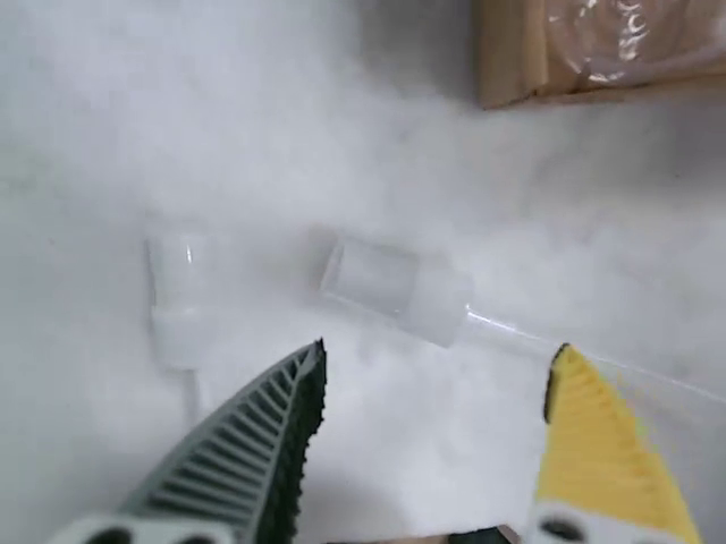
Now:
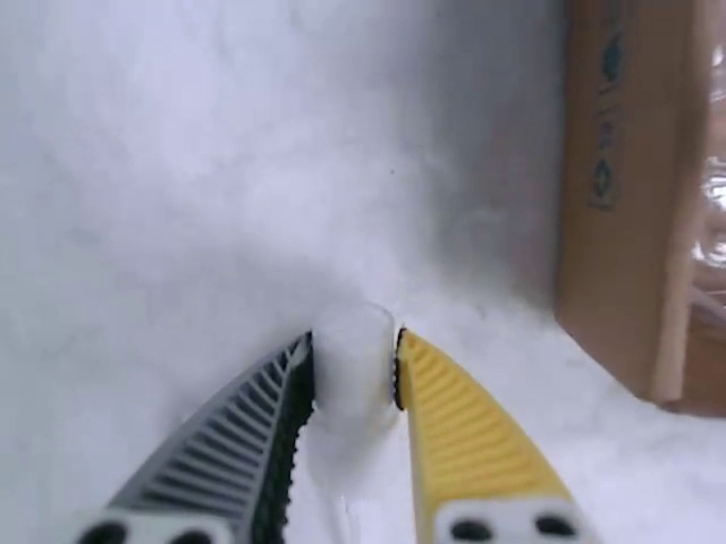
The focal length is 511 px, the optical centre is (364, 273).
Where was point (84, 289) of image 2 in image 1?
[45, 119]
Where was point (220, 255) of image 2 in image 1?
[165, 75]
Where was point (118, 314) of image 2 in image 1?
[79, 141]
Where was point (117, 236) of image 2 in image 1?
[69, 64]
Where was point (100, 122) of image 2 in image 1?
out of view
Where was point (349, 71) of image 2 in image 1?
out of view
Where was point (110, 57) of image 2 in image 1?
out of view
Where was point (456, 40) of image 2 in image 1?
out of view
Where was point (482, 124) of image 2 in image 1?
out of view
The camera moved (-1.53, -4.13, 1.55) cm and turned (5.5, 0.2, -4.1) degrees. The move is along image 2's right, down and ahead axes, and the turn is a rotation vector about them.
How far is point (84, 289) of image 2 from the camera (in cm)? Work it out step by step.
In image 1: (45, 119)
Lens distortion: small
Without the rotation = (45, 119) rotated by (-5.5, -0.2, 4.1) degrees = (61, 149)
Parallax in y = 149 - 289 = -140 px
Pixels from centre = 149 - 273 = -124 px
Depth = (focal length × move down - pixels from centre × move ahead) / parallax = (511 × (-4.13) - (-124) × 1.55) / (-140) = (-2110.43 - (-192.2)) / (-140) = -1918.23 / (-140) = 13.7 cm
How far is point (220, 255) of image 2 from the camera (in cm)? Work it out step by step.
In image 1: (165, 75)
Lens distortion: small
Without the rotation = (165, 75) rotated by (-5.5, -0.2, 4.1) degrees = (182, 116)
Parallax in y = 116 - 255 = -139 px
Pixels from centre = 116 - 273 = -157 px
Depth = (focal length × move down - pixels from centre × move ahead) / parallax = (511 × (-4.13) - (-157) × 1.55) / (-139) = (-2110.43 - (-243.35)) / (-139) = -1867.08 / (-139) = 13.4 cm
